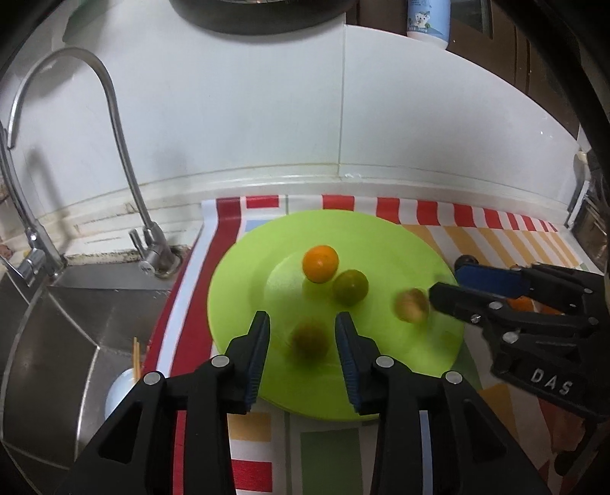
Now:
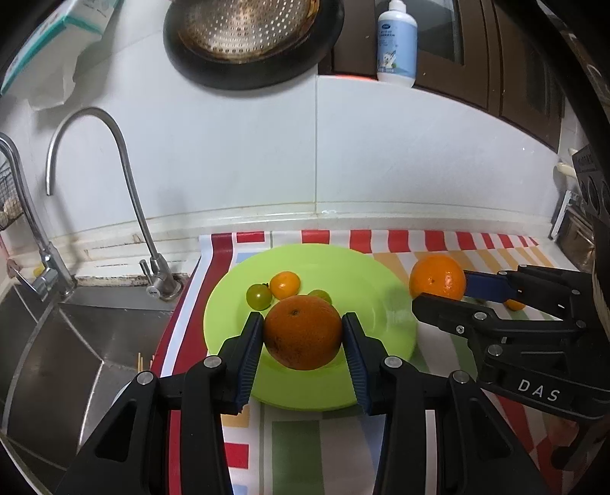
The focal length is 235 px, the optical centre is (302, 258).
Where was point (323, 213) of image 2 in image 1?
[347, 176]
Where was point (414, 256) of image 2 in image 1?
[445, 230]
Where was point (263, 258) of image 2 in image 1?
[277, 226]
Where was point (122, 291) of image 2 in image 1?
[115, 269]
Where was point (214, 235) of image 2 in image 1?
[219, 200]
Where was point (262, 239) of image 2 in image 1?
[276, 204]
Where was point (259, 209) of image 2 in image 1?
[272, 170]
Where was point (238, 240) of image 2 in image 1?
[248, 205]
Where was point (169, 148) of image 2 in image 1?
[168, 102]
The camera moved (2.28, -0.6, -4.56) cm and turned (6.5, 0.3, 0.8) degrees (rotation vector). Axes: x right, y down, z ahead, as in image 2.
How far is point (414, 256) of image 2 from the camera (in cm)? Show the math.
Same point in image 1: (445, 230)
Lens distortion: too large to triangulate
Estimated depth ≈ 32.8 cm
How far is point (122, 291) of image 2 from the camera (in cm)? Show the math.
Same point in image 1: (115, 269)
Lens distortion: too large to triangulate
Estimated depth ≈ 28.7 cm
